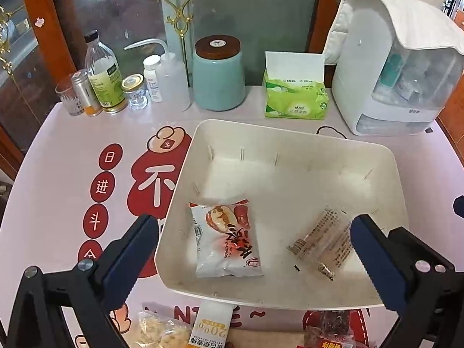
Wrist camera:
the teal canister width, estimated (cm)	9.6
distance from camera to the tissue box (cm)	43.1
